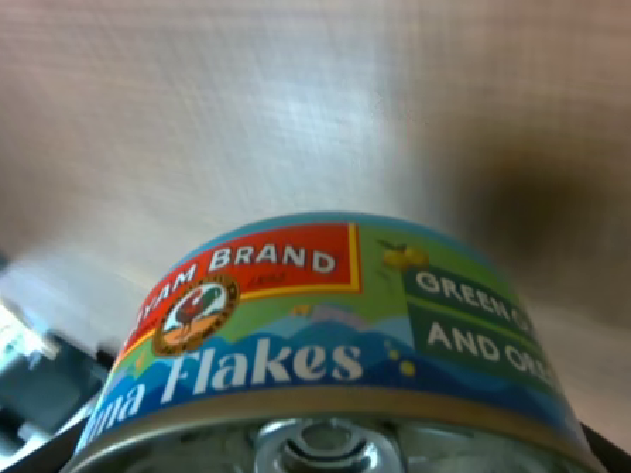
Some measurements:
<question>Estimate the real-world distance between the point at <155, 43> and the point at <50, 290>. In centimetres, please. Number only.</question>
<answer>35.9</answer>
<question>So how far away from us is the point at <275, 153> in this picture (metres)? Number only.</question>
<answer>0.110</answer>
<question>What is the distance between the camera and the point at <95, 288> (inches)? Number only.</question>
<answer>12.0</answer>
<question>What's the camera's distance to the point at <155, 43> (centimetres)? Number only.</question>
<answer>10.5</answer>
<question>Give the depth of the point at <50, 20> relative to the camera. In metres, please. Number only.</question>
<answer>0.121</answer>
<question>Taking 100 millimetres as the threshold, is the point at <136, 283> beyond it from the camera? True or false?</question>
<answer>true</answer>
